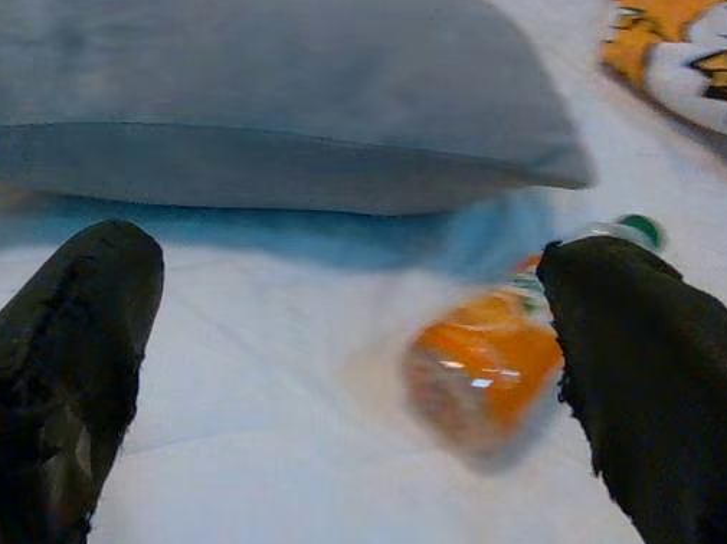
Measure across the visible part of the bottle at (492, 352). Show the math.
True size ≈ 5.0 cm
Endpoints: (459, 307), (532, 406)
Size in pixels = √((532 - 459)² + (406 - 307)²) = 123 px
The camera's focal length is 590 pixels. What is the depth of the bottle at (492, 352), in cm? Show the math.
Depth = focal length × true size / size in pixels = 590 × 5.0 / 123 = 24.0 cm
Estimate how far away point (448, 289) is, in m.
0.338
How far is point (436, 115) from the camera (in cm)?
28.4
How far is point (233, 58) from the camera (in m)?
0.298
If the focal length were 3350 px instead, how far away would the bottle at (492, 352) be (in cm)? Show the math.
Depth = focal length × true size / size in pixels = 3350 × 5.0 / 123 = 136.2 cm
